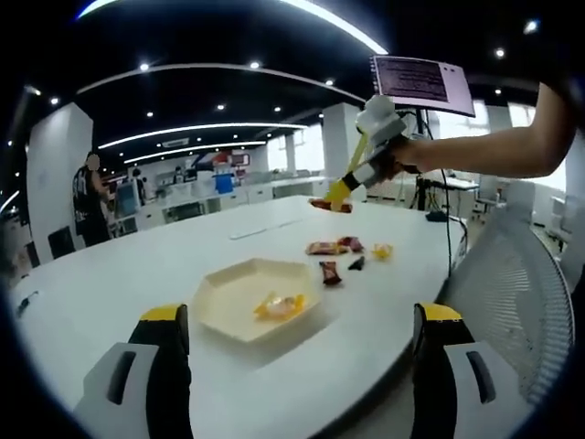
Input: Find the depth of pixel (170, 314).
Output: 7.6 centimetres
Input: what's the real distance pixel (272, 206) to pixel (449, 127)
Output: 406.6 centimetres
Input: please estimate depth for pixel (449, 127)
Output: 275.1 centimetres
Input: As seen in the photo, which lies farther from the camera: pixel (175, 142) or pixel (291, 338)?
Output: pixel (175, 142)
